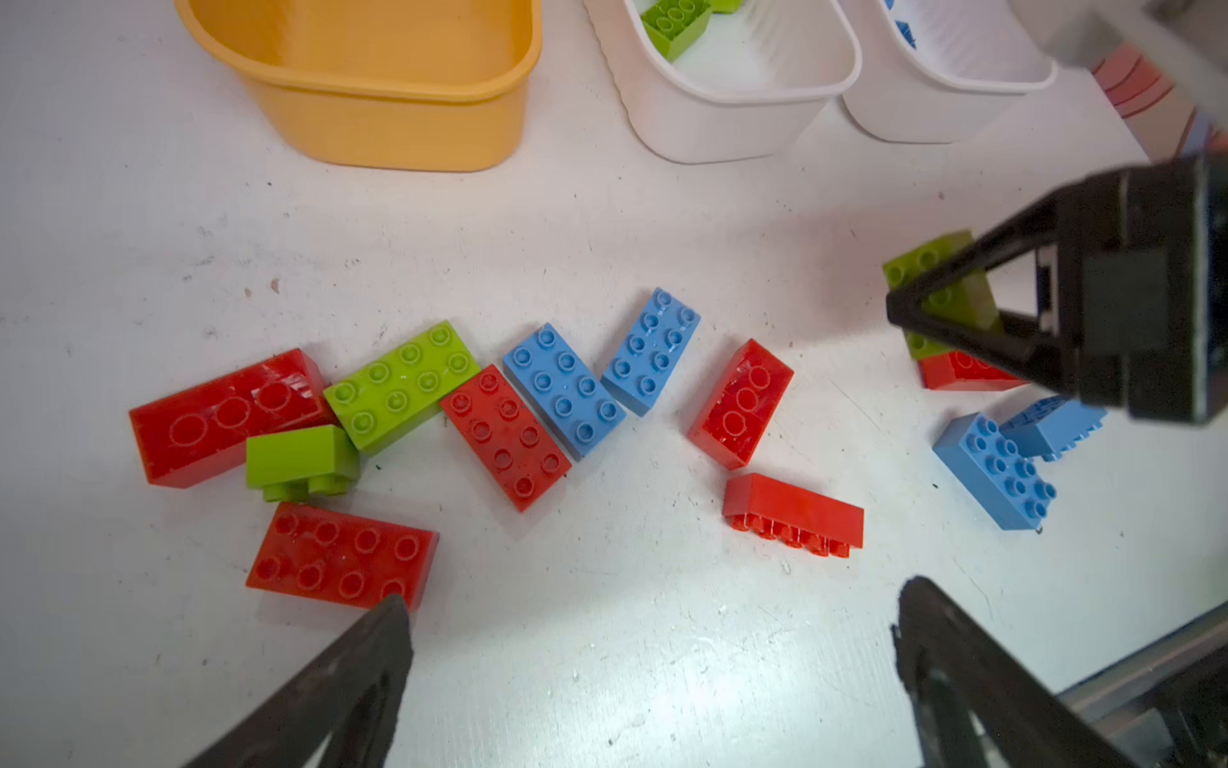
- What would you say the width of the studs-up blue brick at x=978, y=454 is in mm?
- 38 mm
